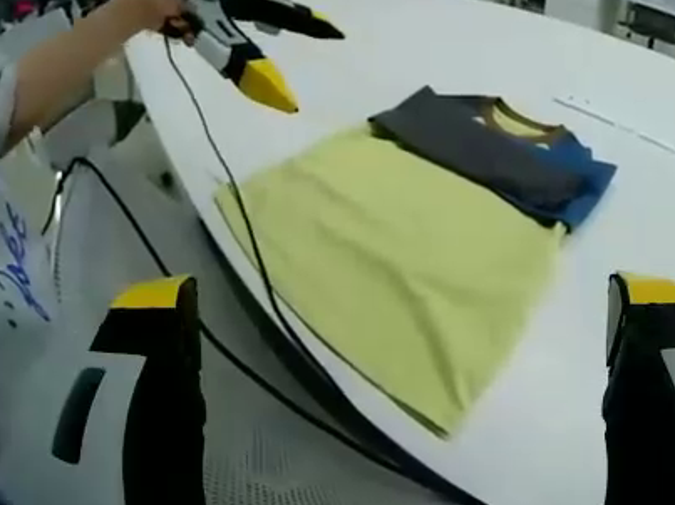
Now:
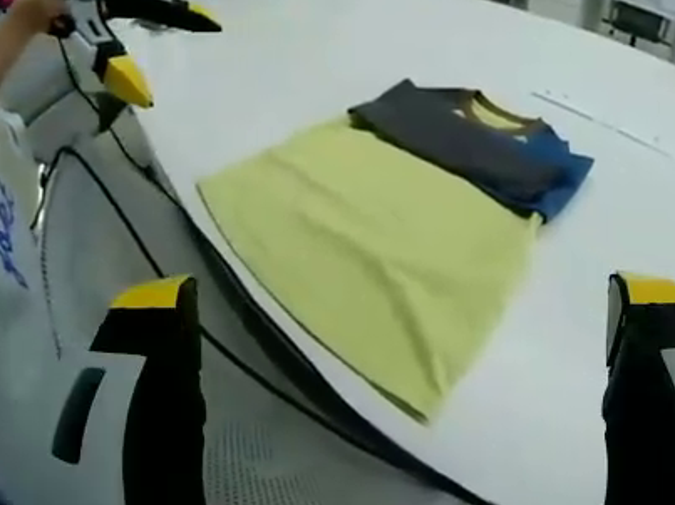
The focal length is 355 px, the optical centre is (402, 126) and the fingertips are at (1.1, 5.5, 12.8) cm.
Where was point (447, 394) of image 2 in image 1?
[469, 409]
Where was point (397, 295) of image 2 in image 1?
[419, 308]
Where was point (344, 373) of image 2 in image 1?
[364, 389]
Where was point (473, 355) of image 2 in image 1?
[495, 368]
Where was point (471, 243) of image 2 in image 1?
[493, 254]
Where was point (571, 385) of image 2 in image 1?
[589, 396]
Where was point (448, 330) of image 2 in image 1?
[470, 343]
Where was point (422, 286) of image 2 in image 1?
[444, 299]
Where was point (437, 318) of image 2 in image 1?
[459, 331]
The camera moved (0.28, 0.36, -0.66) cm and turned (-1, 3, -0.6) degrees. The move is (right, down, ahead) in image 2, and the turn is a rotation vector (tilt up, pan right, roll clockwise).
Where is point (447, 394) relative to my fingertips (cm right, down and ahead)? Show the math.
In image 1: (469, 409)
Lens distortion: too large to triangulate
Depth by eye ≈ 21.1 cm
Right of the camera ≈ 3.4 cm
Down from the camera ≈ 20.5 cm
From the fingertips = (right, down, depth) - fingertips = (3.4, 20.5, 21.1) - (1.1, 5.5, 12.8) = (2.3, 15.0, 8.3) cm
Between the fingers? no
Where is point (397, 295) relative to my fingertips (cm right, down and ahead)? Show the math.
In image 1: (419, 308)
Lens distortion: too large to triangulate
Depth by eye ≈ 28.8 cm
Right of the camera ≈ -0.4 cm
Down from the camera ≈ 15.0 cm
From the fingertips = (right, down, depth) - fingertips = (-0.4, 15.0, 28.8) - (1.1, 5.5, 12.8) = (-1.5, 9.5, 16.0) cm
Between the fingers? no
